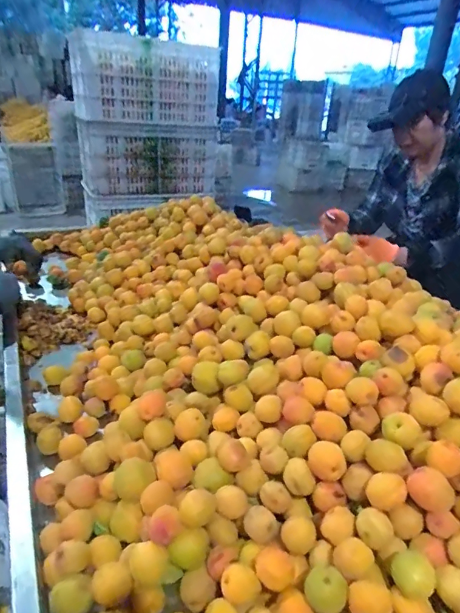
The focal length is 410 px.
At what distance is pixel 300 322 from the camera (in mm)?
658

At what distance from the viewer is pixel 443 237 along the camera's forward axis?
119.6 cm

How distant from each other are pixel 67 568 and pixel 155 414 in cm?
20.3

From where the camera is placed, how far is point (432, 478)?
41.6cm

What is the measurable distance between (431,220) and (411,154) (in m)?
0.242

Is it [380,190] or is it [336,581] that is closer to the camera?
[336,581]

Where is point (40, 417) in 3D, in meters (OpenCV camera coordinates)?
(-0.307, 0.180, 0.670)

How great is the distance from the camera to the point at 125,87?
4.542ft

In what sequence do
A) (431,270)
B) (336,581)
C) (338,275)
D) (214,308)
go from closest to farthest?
(336,581)
(338,275)
(214,308)
(431,270)

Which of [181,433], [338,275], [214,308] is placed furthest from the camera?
[214,308]

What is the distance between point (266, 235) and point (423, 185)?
2.386 ft

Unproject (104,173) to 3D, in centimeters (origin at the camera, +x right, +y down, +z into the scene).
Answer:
(-48.6, -51.6, 159.6)

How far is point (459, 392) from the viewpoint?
1.510 feet

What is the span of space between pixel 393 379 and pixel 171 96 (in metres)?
1.342

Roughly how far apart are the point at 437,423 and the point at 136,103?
1.404m

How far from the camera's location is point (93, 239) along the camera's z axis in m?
1.262

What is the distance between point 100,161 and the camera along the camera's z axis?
157.7cm

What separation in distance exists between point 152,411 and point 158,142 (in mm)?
1225

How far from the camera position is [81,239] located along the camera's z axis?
4.341 feet

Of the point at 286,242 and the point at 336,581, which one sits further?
the point at 286,242

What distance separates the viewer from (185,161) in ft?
5.279

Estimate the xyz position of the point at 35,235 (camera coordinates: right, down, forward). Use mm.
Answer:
(-636, -231, 1347)

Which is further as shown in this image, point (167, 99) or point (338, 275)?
point (167, 99)
